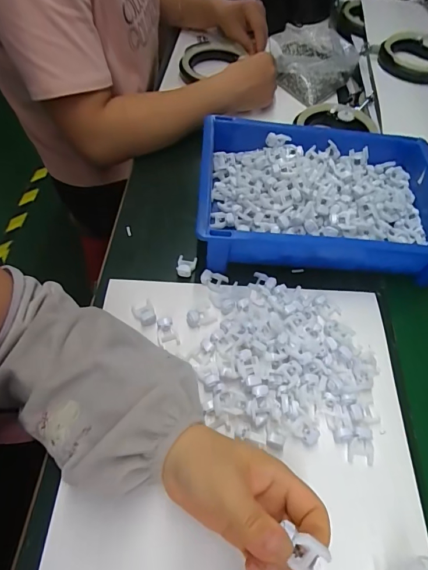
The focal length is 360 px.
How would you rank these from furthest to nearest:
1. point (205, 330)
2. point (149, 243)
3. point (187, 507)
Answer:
point (149, 243) > point (205, 330) > point (187, 507)

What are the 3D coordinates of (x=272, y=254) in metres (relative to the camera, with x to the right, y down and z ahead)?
(0.066, -0.034, 0.404)

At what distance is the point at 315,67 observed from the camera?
0.601m

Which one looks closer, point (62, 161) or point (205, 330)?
point (205, 330)

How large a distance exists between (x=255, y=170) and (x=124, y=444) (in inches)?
13.89

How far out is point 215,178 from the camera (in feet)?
1.577

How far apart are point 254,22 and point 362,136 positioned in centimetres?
31.2

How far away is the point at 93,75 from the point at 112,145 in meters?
0.083

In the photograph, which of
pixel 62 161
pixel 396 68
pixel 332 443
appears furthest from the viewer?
pixel 62 161

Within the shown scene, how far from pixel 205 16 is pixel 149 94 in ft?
0.999

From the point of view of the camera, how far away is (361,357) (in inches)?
14.17

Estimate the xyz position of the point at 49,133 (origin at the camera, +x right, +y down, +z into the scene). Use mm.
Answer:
(-284, -263, 644)

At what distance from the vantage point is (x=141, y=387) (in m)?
0.283

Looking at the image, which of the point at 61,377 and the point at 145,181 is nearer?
the point at 61,377

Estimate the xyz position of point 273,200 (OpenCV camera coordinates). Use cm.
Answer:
(7.3, -10.2, 43.5)

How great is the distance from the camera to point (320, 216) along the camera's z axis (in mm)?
426

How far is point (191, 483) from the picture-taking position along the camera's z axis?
0.789 ft

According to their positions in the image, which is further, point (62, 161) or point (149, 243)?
point (62, 161)

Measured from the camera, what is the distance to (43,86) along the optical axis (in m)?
0.444

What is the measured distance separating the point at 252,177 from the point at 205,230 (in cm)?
13.7

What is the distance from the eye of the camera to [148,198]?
0.537 meters

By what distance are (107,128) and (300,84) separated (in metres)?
0.324

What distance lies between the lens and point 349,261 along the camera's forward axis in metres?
0.409
